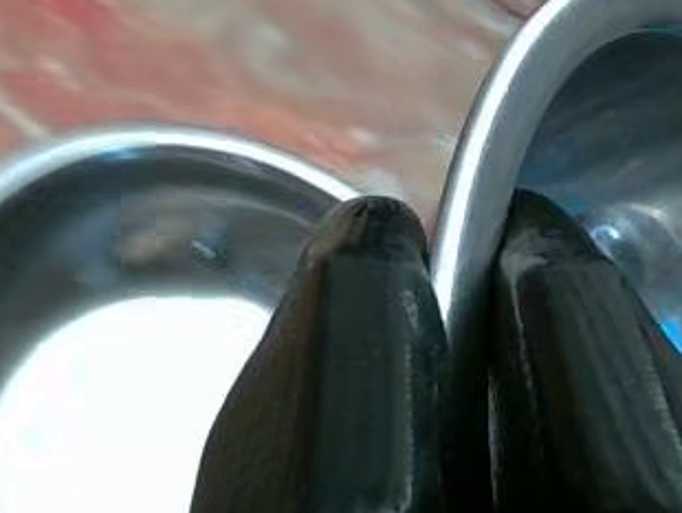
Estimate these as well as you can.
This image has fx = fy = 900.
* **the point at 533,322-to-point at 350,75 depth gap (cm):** 33.2
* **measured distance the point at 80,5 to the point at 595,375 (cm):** 30.9
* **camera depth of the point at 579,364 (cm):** 6.7
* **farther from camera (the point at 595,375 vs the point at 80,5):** point at 80,5
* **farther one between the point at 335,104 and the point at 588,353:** point at 335,104
